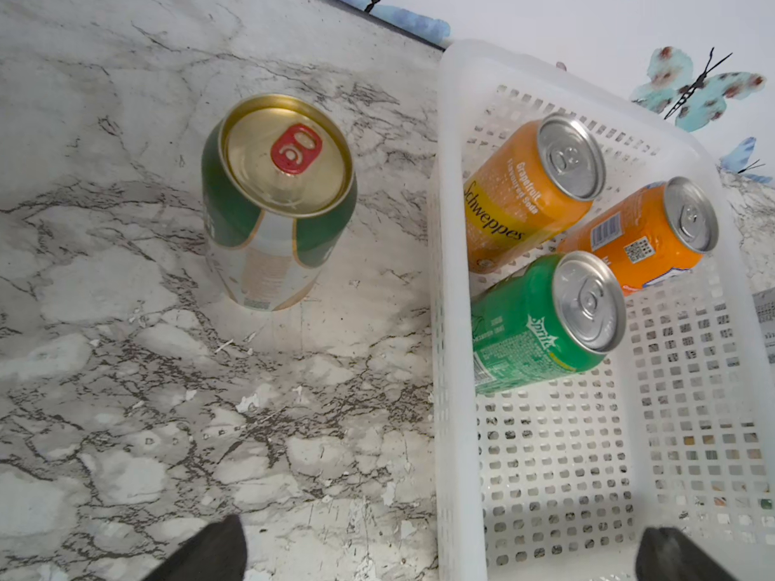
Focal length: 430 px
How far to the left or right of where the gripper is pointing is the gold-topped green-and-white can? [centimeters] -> left 6.5
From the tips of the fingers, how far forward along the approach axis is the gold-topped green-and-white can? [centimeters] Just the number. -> 10.6
